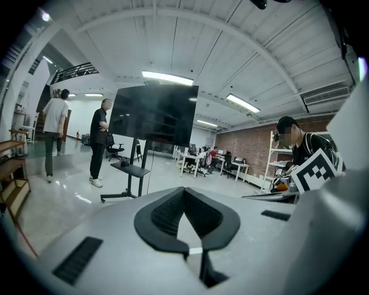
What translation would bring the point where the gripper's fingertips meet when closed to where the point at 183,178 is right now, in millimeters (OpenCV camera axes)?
(10, 981, 2588)

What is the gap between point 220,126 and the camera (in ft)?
16.633

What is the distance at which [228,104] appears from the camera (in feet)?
8.855

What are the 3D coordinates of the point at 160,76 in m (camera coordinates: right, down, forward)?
(-0.498, -1.543, 1.601)

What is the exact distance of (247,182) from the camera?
3.133m

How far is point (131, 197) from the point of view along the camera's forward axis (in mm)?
1103

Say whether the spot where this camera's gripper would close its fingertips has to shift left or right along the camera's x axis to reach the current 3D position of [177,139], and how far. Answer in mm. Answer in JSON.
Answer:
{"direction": "left", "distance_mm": 62}

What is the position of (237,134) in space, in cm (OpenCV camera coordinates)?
(300.6, -68.3, 435.8)

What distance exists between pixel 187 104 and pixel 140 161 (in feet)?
10.929

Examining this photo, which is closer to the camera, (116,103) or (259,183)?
(116,103)

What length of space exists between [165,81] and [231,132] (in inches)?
177.25

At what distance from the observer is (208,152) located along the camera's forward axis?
10.915ft

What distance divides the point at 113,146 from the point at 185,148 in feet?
8.549

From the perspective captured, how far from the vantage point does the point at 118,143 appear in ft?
10.128

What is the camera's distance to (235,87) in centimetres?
188.5

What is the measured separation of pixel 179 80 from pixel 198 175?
125.78 inches

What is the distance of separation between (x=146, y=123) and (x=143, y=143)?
3.831m

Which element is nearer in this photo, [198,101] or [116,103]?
[116,103]

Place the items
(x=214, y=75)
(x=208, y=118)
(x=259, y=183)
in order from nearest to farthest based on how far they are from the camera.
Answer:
(x=214, y=75)
(x=259, y=183)
(x=208, y=118)

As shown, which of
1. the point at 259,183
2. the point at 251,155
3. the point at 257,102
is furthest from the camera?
the point at 251,155

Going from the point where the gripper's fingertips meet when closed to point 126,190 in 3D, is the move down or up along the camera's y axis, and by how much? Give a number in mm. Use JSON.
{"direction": "down", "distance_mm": 750}

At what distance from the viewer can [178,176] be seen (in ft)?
9.184

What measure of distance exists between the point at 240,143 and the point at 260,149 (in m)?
1.237

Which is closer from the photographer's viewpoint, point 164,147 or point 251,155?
point 251,155

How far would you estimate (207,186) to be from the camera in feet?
7.709

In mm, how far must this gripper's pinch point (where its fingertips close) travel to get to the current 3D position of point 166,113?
924

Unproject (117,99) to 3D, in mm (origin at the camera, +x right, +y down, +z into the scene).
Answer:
(-967, -698, 1023)
